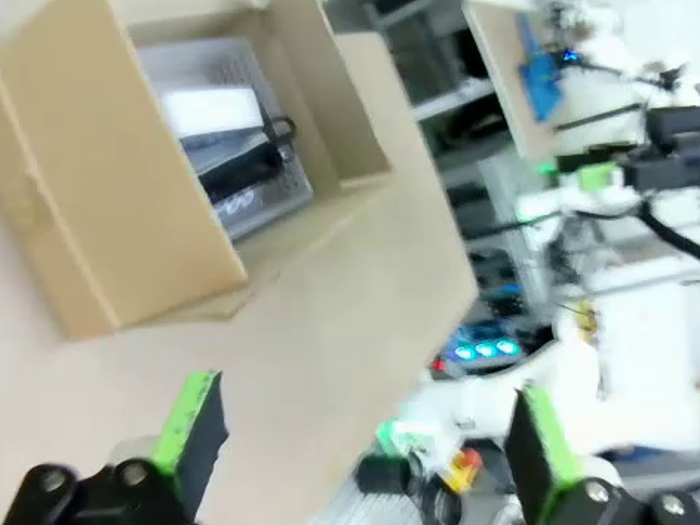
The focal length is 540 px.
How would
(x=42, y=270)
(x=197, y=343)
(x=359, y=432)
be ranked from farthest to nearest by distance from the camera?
1. (x=359, y=432)
2. (x=197, y=343)
3. (x=42, y=270)

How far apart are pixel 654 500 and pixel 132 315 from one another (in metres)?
0.365

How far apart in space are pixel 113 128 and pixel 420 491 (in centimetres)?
99.1

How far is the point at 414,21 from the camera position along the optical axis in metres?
3.054

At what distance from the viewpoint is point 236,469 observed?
0.566 m

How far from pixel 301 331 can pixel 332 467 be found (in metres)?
0.191

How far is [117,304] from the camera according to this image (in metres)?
0.380

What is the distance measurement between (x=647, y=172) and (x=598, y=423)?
1.613 ft

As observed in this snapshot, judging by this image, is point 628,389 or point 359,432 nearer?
point 359,432

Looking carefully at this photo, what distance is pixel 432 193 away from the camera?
105.5 cm

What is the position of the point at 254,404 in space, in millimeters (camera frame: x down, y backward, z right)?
(166, -606, -111)

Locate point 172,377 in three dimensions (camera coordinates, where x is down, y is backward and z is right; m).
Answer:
(0.120, -0.530, -0.183)

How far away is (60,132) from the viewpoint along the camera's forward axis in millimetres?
338

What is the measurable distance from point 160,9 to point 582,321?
200.6 cm

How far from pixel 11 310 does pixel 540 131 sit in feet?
6.051

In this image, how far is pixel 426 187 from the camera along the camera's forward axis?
1037mm

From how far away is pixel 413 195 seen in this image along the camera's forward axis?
99.1 centimetres

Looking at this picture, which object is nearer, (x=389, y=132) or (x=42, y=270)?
(x=42, y=270)

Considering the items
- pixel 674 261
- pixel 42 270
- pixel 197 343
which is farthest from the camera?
pixel 674 261

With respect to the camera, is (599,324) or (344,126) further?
(599,324)

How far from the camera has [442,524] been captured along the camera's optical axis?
108.9 centimetres

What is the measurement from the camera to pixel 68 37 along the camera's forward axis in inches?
12.21

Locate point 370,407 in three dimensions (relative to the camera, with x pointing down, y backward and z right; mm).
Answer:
(213, -776, 31)
